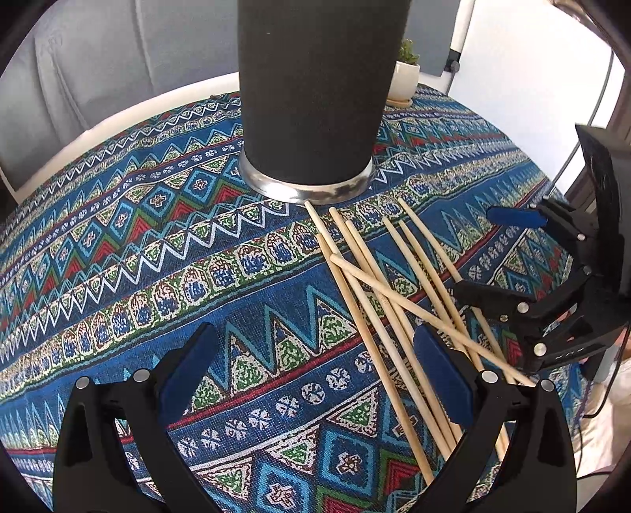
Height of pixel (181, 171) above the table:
0 inches
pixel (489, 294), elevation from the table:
1 inch
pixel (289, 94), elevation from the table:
3 inches
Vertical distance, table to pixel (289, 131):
2 inches
